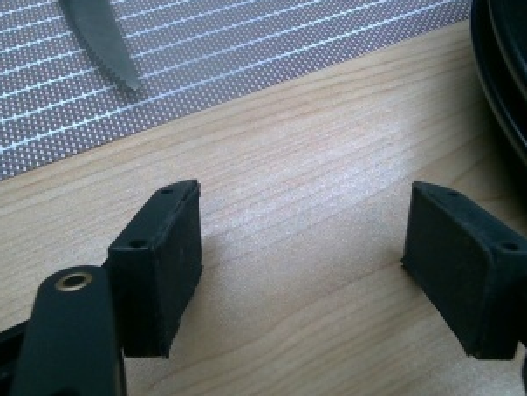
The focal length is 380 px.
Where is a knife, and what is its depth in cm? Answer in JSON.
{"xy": [91, 16], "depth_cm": 15.3}
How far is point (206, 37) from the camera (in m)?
0.153
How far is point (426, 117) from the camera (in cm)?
13.3
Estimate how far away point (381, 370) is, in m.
0.093
